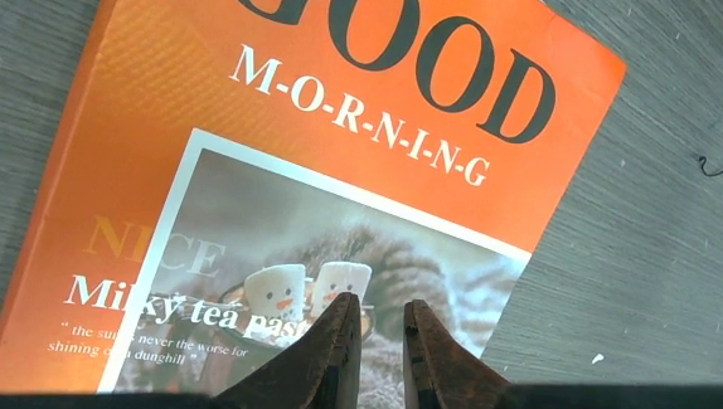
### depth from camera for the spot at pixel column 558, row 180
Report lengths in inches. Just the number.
8.6

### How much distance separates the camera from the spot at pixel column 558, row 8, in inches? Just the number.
9.5

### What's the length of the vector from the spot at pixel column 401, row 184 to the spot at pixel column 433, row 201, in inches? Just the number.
0.6

